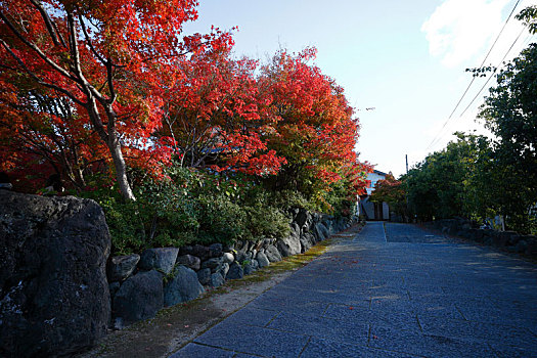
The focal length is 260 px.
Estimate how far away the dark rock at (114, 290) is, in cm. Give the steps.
Endpoints: (112, 282), (112, 298)
Physical span ≈ 20.1 cm
Apparent span = 298 − 282 = 16 px
Distance = focal length × physical span / apparent span = 260 × 20.1 / 16 = 326.6 cm
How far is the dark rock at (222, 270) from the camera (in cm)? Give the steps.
Endpoints: (228, 263), (222, 278)
Physical span ≈ 31.3 cm
Apparent span = √((228 − 222)² + (278 − 263)²) = 16 px
Distance = focal length × physical span / apparent span = 260 × 31.3 / 16 = 508.6 cm
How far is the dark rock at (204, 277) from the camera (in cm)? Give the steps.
Endpoints: (204, 268), (204, 285)
Physical span ≈ 29.4 cm
Apparent span = 285 − 268 = 17 px
Distance = focal length × physical span / apparent span = 260 × 29.4 / 17 = 449.6 cm
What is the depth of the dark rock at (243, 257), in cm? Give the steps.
Endpoints: (236, 257), (253, 257)
Physical span ≈ 37.6 cm
Apparent span = 253 − 236 = 17 px
Distance = focal length × physical span / apparent span = 260 × 37.6 / 17 = 575.1 cm
